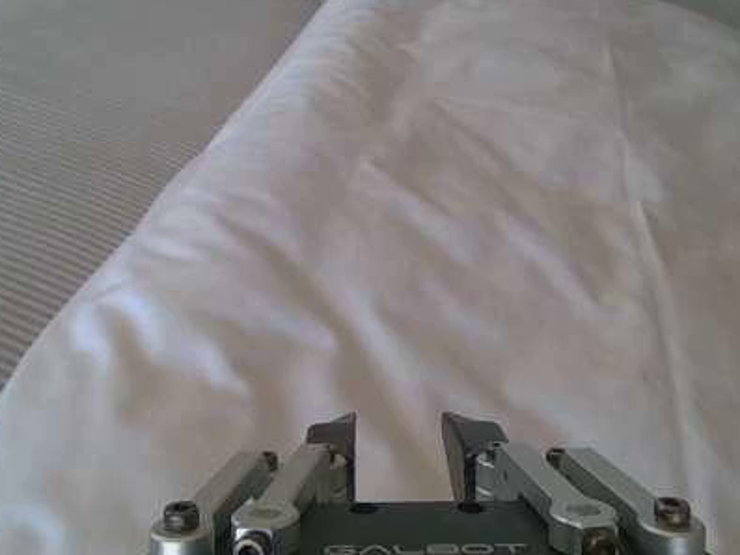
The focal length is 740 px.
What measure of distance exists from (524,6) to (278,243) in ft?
2.185

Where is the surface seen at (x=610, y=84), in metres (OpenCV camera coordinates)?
(0.249, -0.200, 0.761)

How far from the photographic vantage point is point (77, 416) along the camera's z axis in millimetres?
289

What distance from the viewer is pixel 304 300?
14.89 inches

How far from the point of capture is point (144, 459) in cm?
27.4

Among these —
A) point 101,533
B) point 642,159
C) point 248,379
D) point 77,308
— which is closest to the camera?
point 101,533

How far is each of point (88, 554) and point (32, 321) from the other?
0.349 metres

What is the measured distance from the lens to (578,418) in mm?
363

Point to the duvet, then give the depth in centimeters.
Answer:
[509, 187], 54.1 centimeters

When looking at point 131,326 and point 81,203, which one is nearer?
point 131,326

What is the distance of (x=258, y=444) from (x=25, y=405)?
98 millimetres

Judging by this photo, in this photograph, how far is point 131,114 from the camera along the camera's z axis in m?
0.813

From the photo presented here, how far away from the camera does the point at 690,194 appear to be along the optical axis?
613mm

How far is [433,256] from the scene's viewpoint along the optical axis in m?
0.440

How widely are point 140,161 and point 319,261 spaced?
414 millimetres

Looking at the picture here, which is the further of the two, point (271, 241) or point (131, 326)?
point (271, 241)

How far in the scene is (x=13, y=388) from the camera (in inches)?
12.70

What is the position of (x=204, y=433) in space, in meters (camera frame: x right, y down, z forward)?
(-0.066, 0.062, 0.292)
